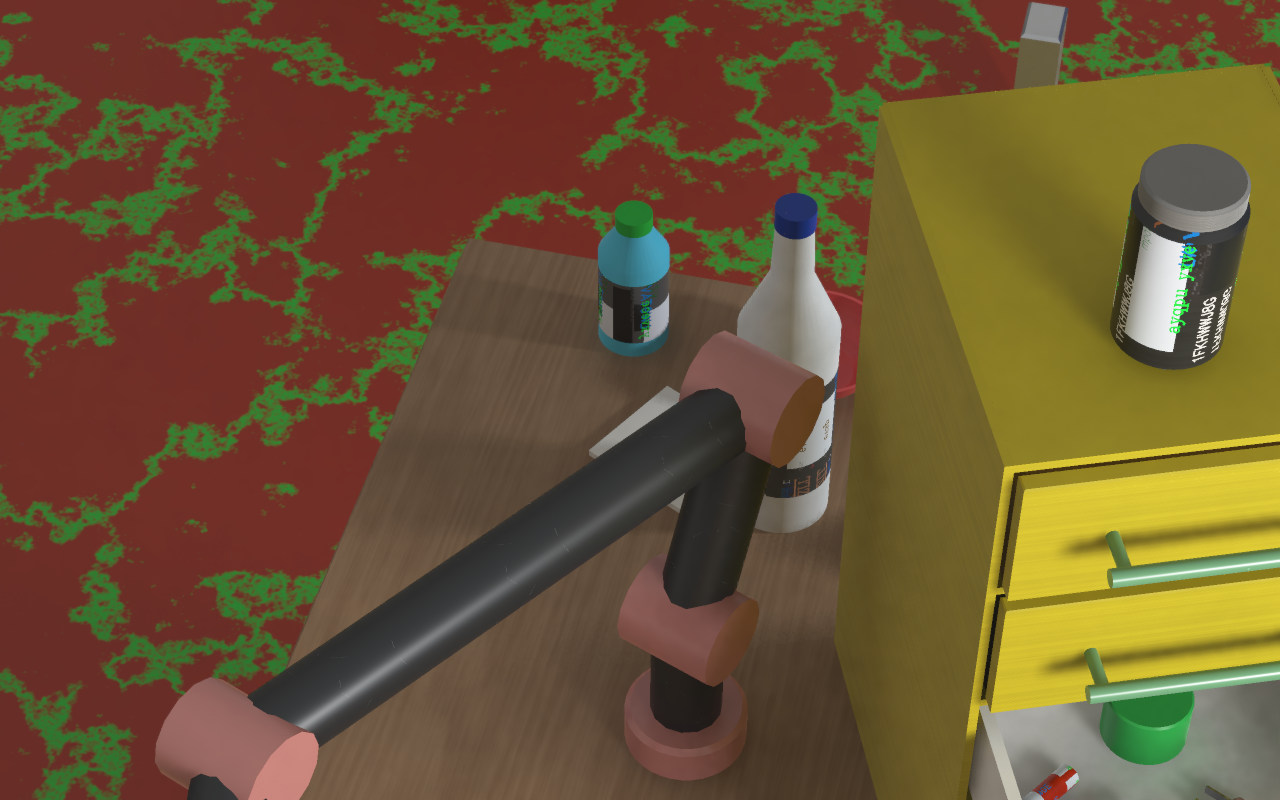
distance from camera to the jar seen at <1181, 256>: 1.51 m.
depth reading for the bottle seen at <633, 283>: 2.25 m.
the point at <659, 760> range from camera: 1.99 m.
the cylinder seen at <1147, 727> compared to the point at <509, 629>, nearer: The cylinder seen at <1147, 727>.
